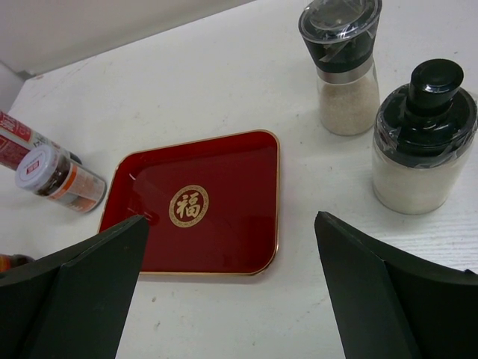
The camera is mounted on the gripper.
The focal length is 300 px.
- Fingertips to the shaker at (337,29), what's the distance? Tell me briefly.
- 17.0 centimetres, roughly.
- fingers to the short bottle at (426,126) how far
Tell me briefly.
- That's about 13.4 centimetres.
